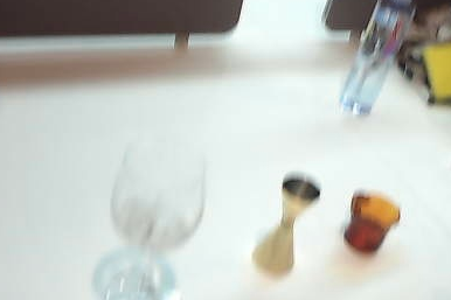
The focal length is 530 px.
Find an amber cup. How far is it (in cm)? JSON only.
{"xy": [374, 213], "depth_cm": 65.7}
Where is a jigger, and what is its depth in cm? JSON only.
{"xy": [272, 253], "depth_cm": 60.7}
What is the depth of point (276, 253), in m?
0.606
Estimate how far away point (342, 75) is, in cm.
103.0
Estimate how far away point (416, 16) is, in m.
1.147
